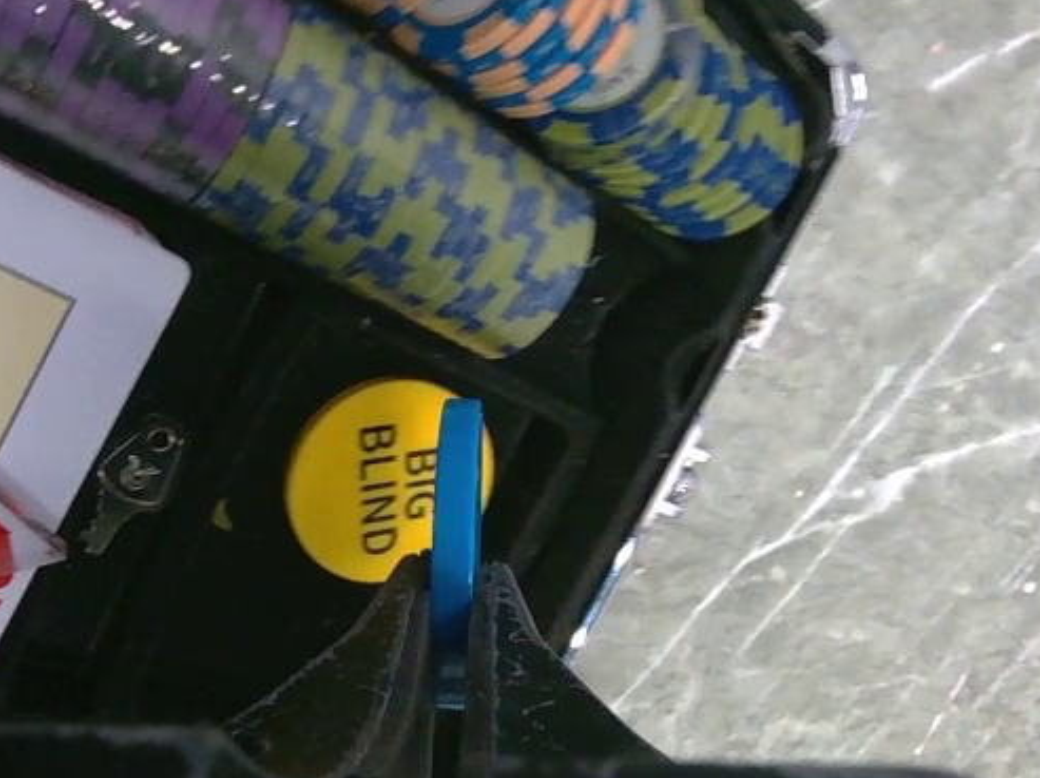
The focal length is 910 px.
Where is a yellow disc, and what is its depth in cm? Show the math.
Position in the image: (361, 458)
Edge pixels: (346, 578), (381, 380)
Size in the image = sqrt((381 - 346)**2 + (578 - 380)**2) = 201 px
True size ~ 4.8 cm
Depth = focal length * true size / size in the image = 910 * 4.8 / 201 = 21.7 cm
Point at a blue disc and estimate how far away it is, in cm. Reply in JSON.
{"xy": [454, 553], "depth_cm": 12.7}
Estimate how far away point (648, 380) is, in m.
0.21
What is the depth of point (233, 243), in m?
0.16
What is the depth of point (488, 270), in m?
0.17
